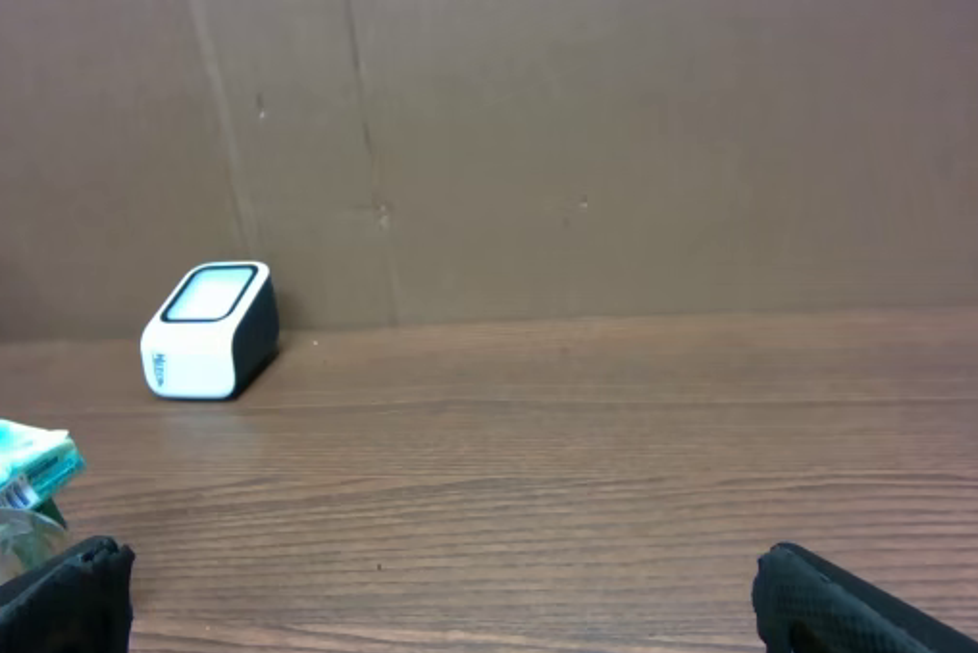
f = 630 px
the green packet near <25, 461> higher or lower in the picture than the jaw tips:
higher
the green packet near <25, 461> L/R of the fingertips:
left
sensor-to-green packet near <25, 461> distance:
282 millimetres
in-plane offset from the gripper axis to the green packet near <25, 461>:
198 millimetres left and 94 millimetres down
